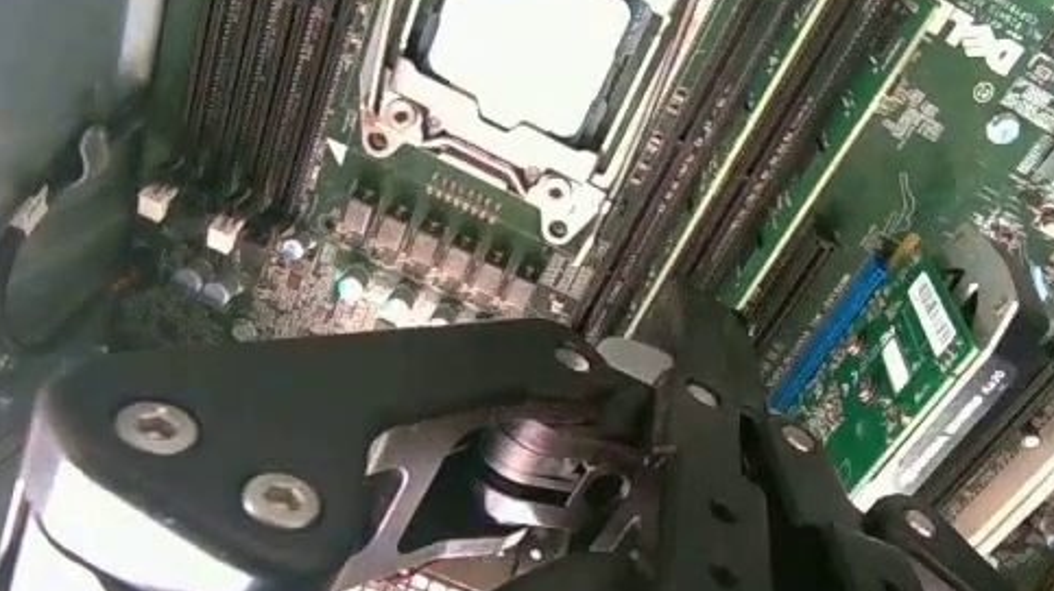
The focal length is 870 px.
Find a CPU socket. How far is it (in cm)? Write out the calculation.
Position in the image: (537, 29)
Edge pixels: (385, 4), (678, 73)
Size in the image = √((678 − 385)² + (73 − 4)²) = 301 px
Real size ≈ 7.7 cm
Depth = focal length × real size ÷ size in the image = 870 × 7.7 ÷ 301 = 22.3 cm
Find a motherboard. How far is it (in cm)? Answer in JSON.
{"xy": [987, 131], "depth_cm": 22.8}
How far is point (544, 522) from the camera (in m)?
0.114
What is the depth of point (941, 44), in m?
0.218
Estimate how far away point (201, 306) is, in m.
0.279
